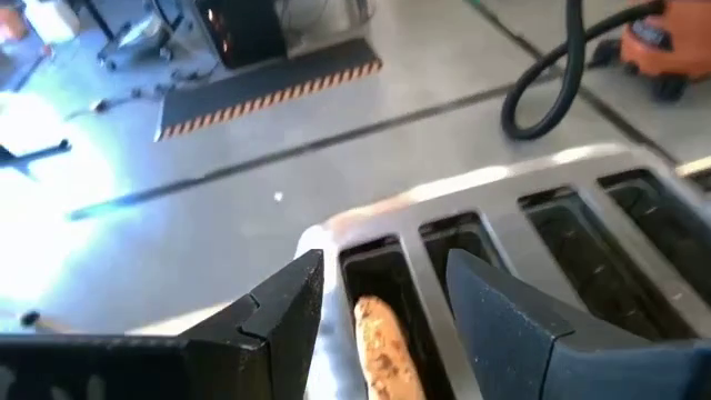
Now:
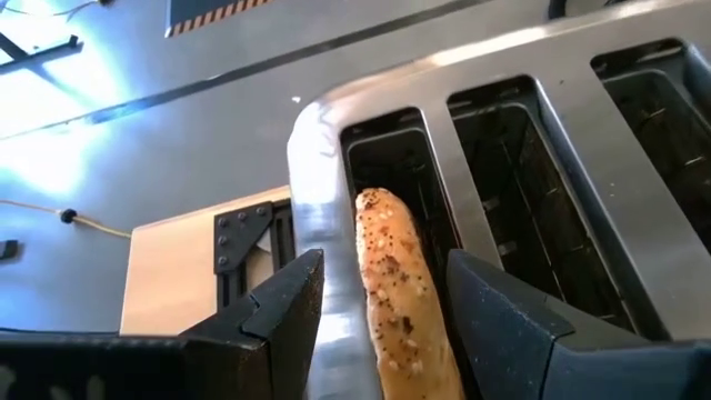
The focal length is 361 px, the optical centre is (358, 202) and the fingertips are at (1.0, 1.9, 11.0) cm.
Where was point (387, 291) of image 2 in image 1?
[383, 382]
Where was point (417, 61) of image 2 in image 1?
[395, 196]
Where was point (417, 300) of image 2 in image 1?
[405, 387]
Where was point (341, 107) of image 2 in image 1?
[339, 232]
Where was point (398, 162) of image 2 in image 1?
[383, 274]
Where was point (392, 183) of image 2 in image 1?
[380, 293]
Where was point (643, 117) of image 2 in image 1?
[564, 235]
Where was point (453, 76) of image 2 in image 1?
[423, 210]
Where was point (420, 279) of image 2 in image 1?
[407, 371]
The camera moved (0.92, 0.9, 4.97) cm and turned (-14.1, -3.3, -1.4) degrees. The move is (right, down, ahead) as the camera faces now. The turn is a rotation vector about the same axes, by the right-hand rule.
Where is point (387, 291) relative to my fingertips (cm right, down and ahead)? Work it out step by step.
Match in image 1: (383, 382)
Lens distortion: small
Without the rotation = (383, 382) rotated by (14.1, 3.3, 1.4) degrees = (398, 283)
Shift in x = 398 - 387 = 11 px
Pixels from centre = 398 - 358 = 40 px
Depth = (focal length · move right - pixels from centre · move ahead) / shift = (361 · 0.92 - 40 · 4.97) / 11 = (332.12 - 198.8) / 11 = 133.32 / 11 = 12.1 cm
Right of the camera = (x - centre x) · depth / focal length = (387 - 358) · 12.1 / 361 = 1.0 cm
Down from the camera = (y - centre y) · depth / focal length = (291 - 202) · 12.1 / 361 = 3.0 cm
From the fingertips = (right, down, depth) - fingertips = (1.0, 3.0, 12.1) - (1.0, 1.9, 11.0) = (0.0, 1.1, 1.1) cm
If I closed now, would that point be between the fingertips? maybe
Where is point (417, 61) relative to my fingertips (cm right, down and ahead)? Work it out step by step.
Match in image 1: (395, 196)
Lens distortion: small
Without the rotation = (395, 196) rotated by (14.1, 3.3, 1.4) degrees = (419, 106)
Shift in y = 106 - 61 = 45 px
Pixels from centre = 106 - 202 = -96 px
Depth = (focal length · move down - pixels from centre · move ahead) / shift = (361 · 0.9 - (-96) · 4.97) / 45 = (324.9 - (-477.12)) / 45 = 802.02 / 45 = 17.8 cm
Right of the camera = (x - centre x) · depth / focal length = (417 - 358) · 17.8 / 361 = 2.9 cm
Down from the camera = (y - centre y) · depth / focal length = (61 - 202) · 17.8 / 361 = -7.0 cm
From the fingertips = (right, down, depth) - fingertips = (2.9, -7.0, 17.8) - (1.0, 1.9, 11.0) = (1.9, -8.9, 6.8) cm
If I closed now, would that point be between the fingertips? no
